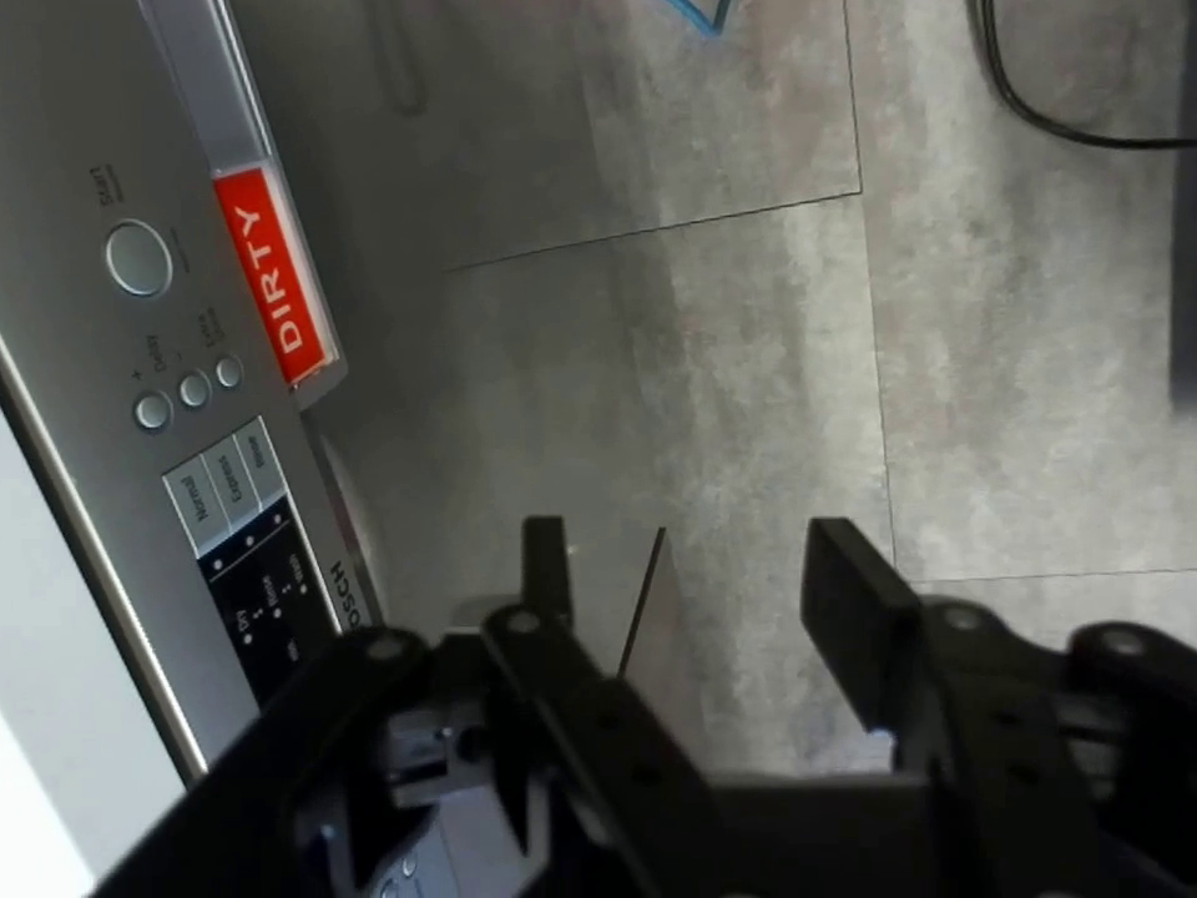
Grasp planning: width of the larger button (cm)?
1.9
